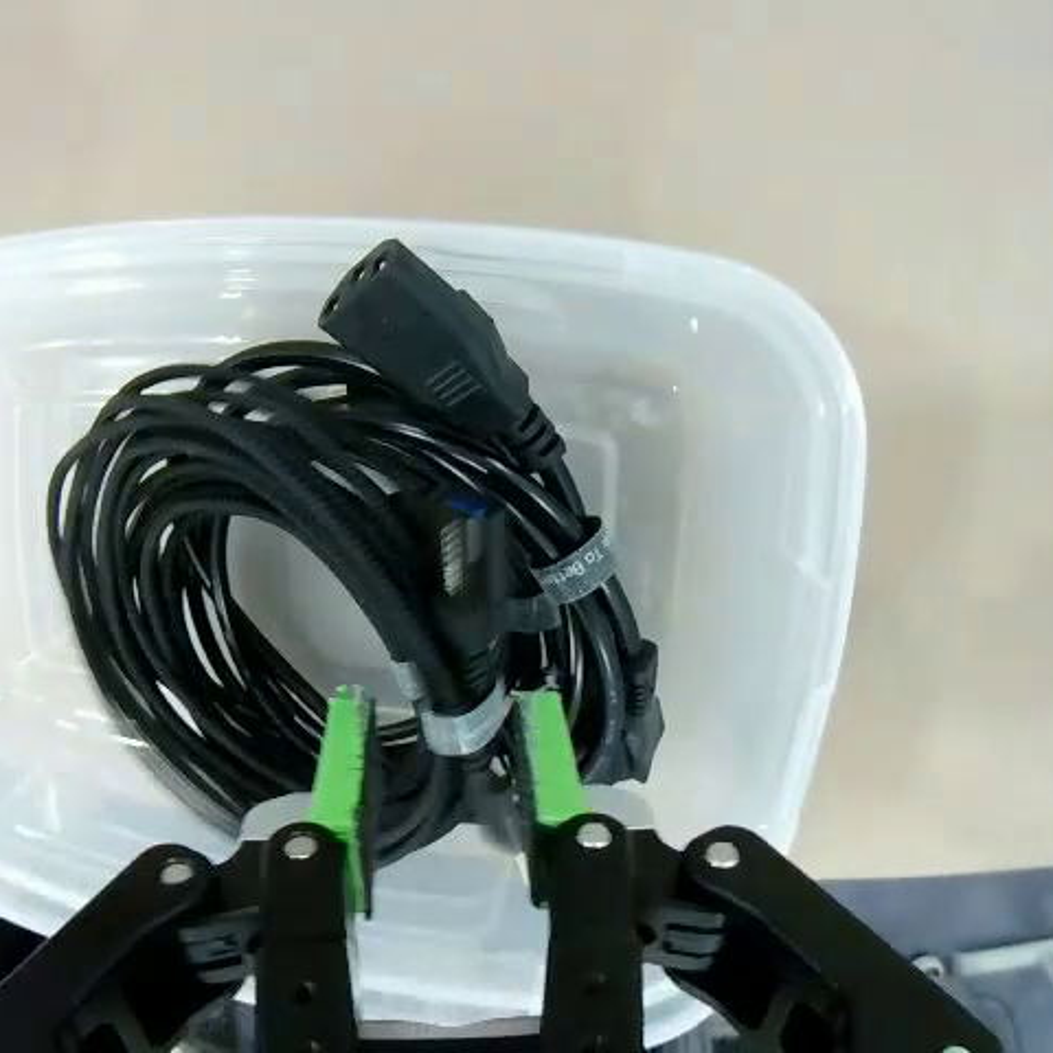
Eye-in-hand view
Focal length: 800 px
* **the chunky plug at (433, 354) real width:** 23 millimeters.
